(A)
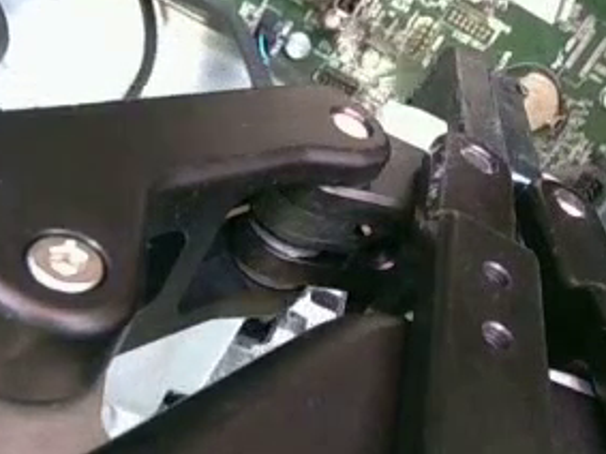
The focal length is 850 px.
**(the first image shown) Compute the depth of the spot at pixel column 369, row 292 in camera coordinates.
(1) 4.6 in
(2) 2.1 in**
1

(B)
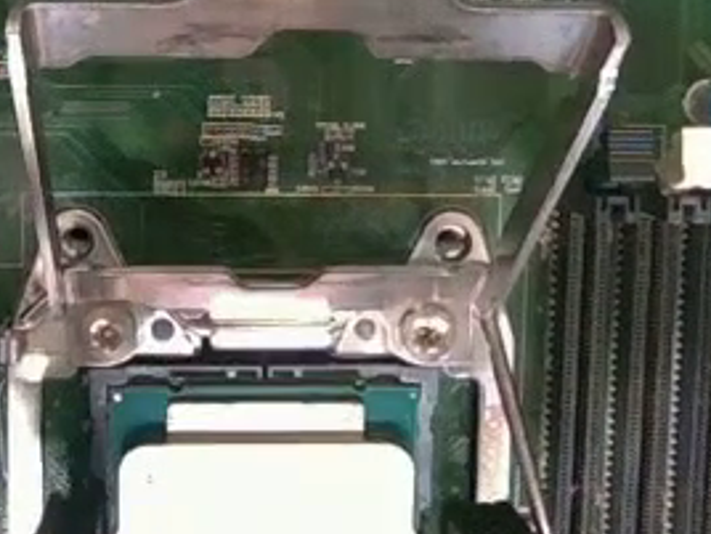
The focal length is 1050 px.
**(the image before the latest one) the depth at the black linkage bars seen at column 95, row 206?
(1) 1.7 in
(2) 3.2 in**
2

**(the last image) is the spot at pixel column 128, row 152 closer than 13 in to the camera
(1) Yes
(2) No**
1

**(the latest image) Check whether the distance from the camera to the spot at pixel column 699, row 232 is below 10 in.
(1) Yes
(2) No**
1

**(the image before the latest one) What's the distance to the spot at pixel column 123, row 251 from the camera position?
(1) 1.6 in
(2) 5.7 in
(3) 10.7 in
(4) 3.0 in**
4

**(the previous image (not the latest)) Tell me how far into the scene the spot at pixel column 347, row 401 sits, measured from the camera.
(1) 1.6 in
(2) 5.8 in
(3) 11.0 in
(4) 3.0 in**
4

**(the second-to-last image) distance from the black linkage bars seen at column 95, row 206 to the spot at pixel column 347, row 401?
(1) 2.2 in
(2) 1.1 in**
2

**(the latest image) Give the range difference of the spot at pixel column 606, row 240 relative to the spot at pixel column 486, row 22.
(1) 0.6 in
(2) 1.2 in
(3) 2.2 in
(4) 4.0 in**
3

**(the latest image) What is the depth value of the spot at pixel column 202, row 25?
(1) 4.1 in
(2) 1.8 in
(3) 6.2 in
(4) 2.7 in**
1

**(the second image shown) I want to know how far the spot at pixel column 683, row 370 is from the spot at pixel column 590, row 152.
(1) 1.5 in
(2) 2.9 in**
1

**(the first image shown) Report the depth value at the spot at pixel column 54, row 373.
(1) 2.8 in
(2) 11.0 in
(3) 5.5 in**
1

